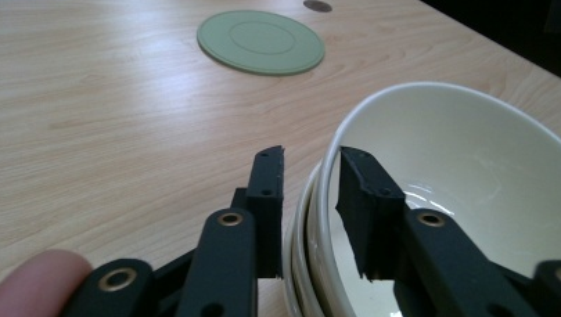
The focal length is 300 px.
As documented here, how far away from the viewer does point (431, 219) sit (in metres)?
0.068

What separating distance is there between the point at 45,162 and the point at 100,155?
0.115ft

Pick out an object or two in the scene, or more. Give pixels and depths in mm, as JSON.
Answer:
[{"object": "top bowl", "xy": [470, 161], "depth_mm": 146}]

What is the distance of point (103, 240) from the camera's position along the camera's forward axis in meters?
0.186

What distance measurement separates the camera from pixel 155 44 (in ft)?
1.105

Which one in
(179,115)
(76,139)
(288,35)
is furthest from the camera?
(288,35)

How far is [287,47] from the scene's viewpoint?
14.60 inches

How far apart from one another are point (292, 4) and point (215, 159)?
348mm

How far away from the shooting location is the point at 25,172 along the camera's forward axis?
0.208 metres

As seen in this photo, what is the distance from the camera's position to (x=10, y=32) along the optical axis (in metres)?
0.310

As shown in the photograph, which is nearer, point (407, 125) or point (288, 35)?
point (407, 125)

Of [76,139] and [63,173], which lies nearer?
[63,173]

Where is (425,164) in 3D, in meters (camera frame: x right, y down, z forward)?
(0.076, 0.003, 0.156)

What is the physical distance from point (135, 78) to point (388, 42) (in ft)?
1.145

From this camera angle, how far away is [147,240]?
0.190 metres

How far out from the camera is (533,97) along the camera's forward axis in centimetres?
40.1

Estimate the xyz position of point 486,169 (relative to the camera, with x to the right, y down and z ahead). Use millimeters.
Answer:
(100, 5, 143)

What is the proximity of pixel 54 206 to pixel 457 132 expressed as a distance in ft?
0.789
